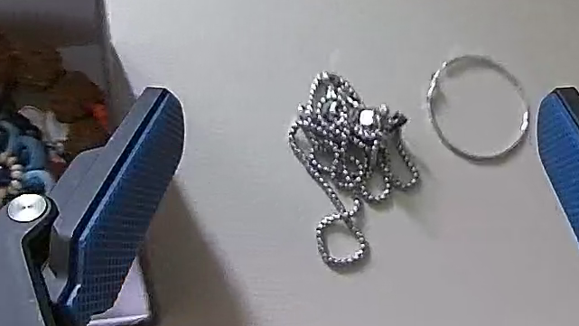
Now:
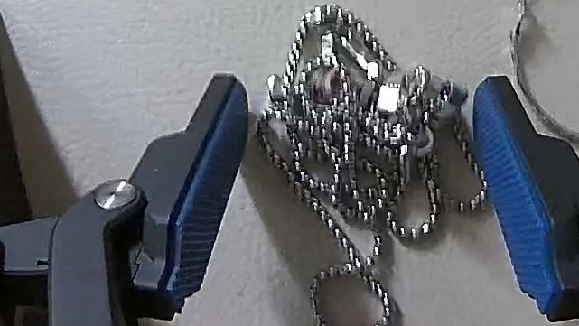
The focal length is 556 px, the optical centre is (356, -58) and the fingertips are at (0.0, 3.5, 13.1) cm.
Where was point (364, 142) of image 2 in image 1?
[352, 141]
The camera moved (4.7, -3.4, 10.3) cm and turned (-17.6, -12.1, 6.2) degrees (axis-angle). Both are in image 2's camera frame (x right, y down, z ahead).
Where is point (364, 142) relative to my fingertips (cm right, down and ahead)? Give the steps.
Match in image 1: (352, 141)
Lens distortion: small
Corrected for the turn = (352, 141) rotated by (17.6, 12.1, -6.2) degrees = (480, -42)
Shift in y = -42 - 142 = -184 px
Pixels from centre = -42 - (-58) = 16 px
Depth = (focal length · move down - pixels from centre · move ahead) / shift = (556 · (-3.4) - 16 · 10.3) / (-184) = (-1890.4 - 164.8) / (-184) = -2055.2 / (-184) = 11.2 cm
Right of the camera ≈ 0.2 cm
Down from the camera ≈ 4.2 cm
From the fingertips = (right, down, depth) - fingertips = (0.2, 4.2, 11.2) - (0.0, 3.5, 13.1) = (0.2, 0.7, -1.9) cm
Is that point where the fingertips would close? yes
